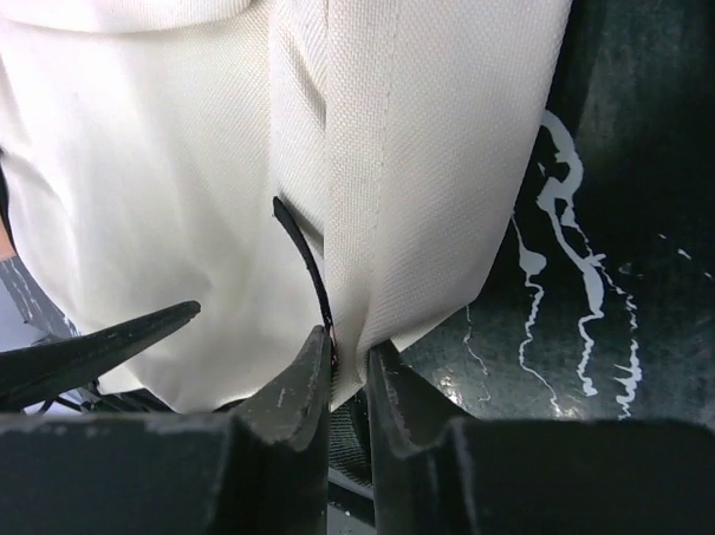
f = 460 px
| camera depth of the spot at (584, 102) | 3.9 inches |
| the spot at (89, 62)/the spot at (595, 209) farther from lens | the spot at (89, 62) |
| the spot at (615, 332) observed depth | 4.5 inches |
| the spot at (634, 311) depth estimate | 4.3 inches |
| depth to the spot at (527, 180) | 4.4 inches |
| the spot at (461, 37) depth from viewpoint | 3.8 inches |
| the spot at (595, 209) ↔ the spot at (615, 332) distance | 1.3 inches |
